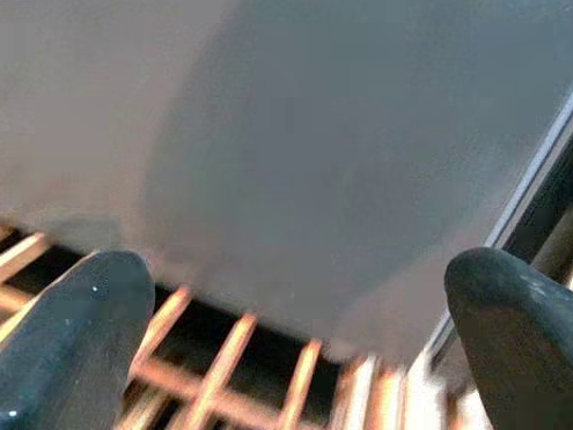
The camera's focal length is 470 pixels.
Q: The spot at <412, 172> is how far from the camera? Roughly is fine.
A: 9 inches.
Q: Please report the distance between the lens and the spot at <122, 138>. Roughly is fine.
A: 10 inches.
Q: Which is closer to the camera if you compare the spot at <336, 115> and the spot at <183, 297>?
A: The spot at <336, 115>.
Q: Camera distance of the spot at <193, 60>? Roughly is fine.
A: 9 inches.
